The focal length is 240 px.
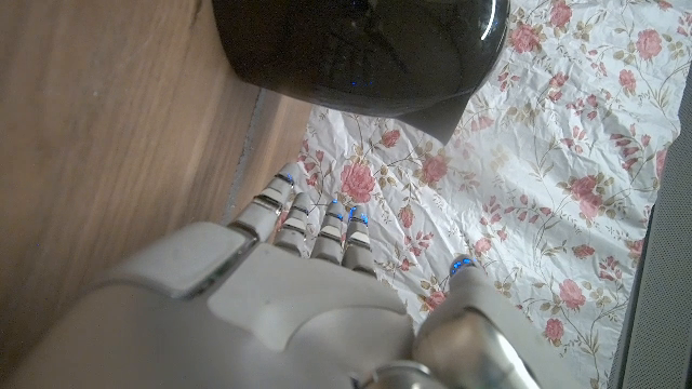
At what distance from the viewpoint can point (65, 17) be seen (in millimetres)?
89

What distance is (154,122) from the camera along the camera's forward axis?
0.14 meters

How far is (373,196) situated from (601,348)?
61.4cm

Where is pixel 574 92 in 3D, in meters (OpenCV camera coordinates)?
(0.495, -0.225, 0.533)

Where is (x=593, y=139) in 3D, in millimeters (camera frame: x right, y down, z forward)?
(545, -131, 543)

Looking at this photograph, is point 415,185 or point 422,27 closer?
point 422,27

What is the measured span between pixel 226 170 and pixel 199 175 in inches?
1.60

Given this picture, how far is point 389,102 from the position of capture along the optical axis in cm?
20.0

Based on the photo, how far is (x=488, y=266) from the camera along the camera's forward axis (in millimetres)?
537

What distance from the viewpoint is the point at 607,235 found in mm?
557

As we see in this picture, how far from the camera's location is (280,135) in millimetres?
367

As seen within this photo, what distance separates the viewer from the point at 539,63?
1.733ft

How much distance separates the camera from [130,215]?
140 millimetres

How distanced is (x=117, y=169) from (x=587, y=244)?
796 mm

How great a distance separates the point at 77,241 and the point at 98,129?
0.05 metres

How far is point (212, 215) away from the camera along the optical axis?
232 millimetres

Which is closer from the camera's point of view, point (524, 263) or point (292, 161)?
point (292, 161)

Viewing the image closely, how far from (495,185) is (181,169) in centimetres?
58.0

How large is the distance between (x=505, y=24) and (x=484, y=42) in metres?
0.03

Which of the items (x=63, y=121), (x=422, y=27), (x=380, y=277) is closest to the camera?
(x=63, y=121)

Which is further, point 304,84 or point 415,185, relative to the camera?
point 415,185

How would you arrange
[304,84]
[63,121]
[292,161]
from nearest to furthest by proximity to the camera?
[63,121] < [304,84] < [292,161]

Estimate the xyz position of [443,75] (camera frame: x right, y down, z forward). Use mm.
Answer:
(71, -90, 184)
